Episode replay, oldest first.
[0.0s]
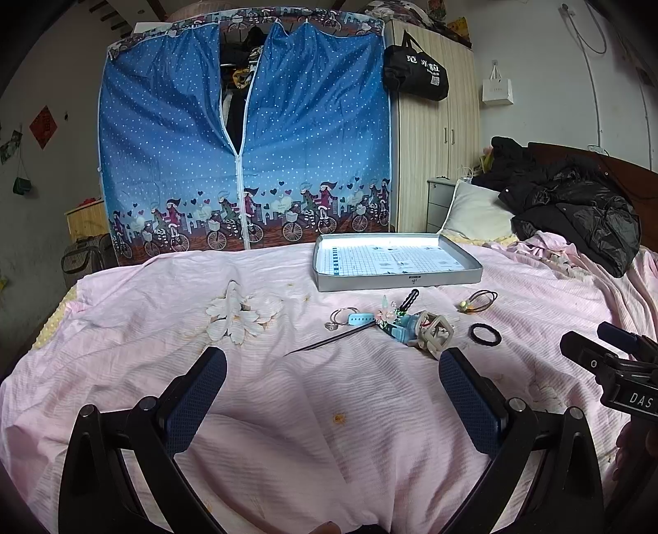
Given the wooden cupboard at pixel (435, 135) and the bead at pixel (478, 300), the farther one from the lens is the wooden cupboard.
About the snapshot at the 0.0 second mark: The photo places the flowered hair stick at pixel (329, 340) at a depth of 0.34 m.
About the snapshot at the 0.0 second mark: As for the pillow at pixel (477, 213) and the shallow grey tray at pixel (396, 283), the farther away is the pillow.
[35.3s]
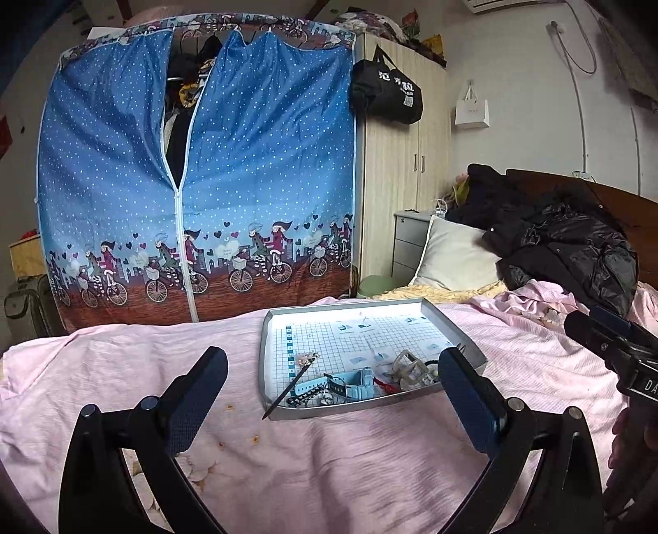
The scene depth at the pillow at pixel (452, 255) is 0.84 m.
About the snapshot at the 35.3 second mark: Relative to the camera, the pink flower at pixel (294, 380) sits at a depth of 0.33 m.
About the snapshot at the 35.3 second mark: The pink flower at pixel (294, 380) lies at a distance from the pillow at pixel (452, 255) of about 0.74 m.
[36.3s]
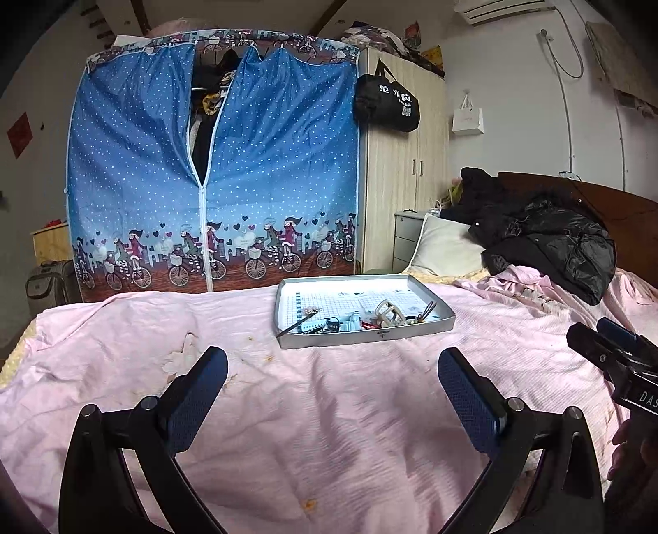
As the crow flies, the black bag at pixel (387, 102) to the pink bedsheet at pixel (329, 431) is 1.35 m.
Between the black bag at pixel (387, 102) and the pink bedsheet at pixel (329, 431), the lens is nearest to the pink bedsheet.
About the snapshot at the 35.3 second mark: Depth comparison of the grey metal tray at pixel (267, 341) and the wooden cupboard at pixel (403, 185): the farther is the wooden cupboard.
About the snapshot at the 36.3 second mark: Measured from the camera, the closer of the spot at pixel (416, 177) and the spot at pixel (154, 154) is the spot at pixel (154, 154).
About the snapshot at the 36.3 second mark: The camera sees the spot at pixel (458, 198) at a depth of 1.30 m.
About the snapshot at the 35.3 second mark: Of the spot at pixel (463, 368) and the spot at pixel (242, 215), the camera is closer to the spot at pixel (463, 368).
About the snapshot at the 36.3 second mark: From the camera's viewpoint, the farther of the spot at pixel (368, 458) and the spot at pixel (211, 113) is the spot at pixel (211, 113).
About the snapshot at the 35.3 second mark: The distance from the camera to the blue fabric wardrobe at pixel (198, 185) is 0.82 m.
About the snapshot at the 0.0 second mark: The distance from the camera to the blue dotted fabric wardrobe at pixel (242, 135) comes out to 0.98 m.
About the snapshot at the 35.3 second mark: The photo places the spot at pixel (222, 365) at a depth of 0.10 m.
